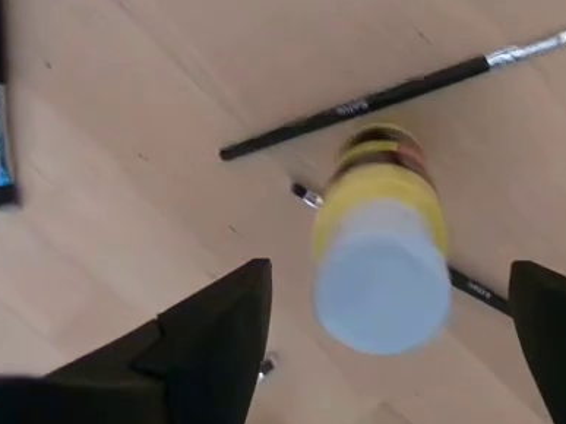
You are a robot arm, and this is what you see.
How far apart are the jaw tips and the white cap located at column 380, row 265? Around 0.9 inches
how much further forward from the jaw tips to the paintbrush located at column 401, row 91 Around 3.1 inches
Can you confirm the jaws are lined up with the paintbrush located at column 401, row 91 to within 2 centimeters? No
